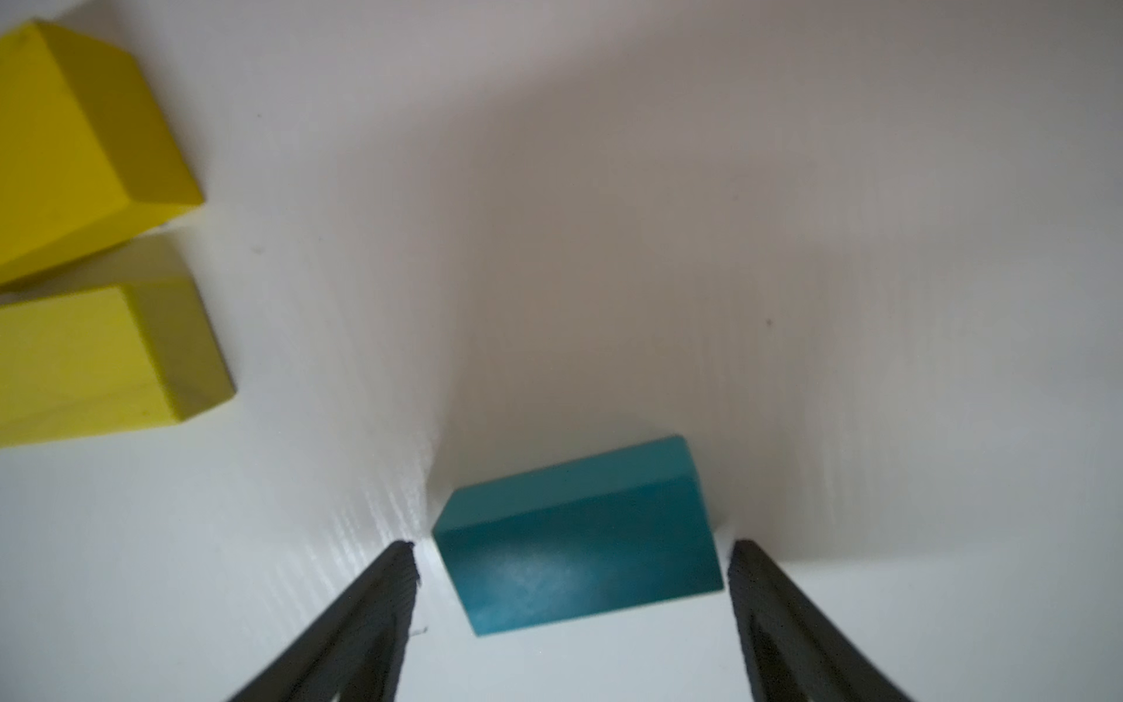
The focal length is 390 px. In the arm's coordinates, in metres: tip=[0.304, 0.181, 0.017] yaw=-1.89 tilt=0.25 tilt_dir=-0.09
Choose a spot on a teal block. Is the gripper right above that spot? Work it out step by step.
Teal block: pixel (577, 536)
Going straight down, the gripper lands at: (566, 571)
Error right in the picture ≈ 0.003 m
Error up in the picture ≈ 0.015 m
Picture right, in the arm's axes = (cos(yaw), sin(yaw)) = (cos(-1.89), sin(-1.89)) = (-0.314, -0.949)
Picture up, in the arm's axes = (-sin(yaw), cos(yaw)) = (0.949, -0.314)
Move = error right × picture right + error up × picture up = 0.003 × (-0.314, -0.949) + 0.015 × (0.949, -0.314) = (0.013, -0.008) m
New position = tip + move = (0.304, 0.181) + (0.013, -0.008) = (0.317, 0.173) m
Length of the move = √(0.013² + (-0.008)²) = 0.015 m
Lined up (within 0.02 m)? 0.015 < 0.02, so yes
